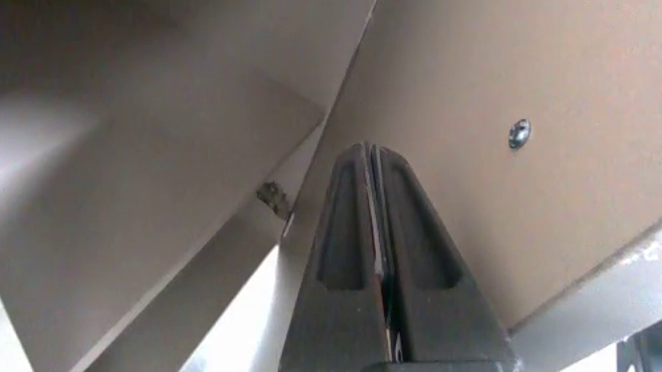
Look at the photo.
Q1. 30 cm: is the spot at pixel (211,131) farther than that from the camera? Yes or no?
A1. Yes

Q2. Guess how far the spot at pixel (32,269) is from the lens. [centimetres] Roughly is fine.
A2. Depth: 30 cm.

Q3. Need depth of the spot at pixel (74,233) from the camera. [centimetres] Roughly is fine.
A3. Approximately 33 cm.

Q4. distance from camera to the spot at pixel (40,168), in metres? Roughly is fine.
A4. Roughly 0.36 m.

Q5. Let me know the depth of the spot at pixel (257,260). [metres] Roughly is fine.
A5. About 0.71 m from the camera.

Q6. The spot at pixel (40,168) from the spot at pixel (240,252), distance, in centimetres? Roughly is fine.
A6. I get 39 cm.

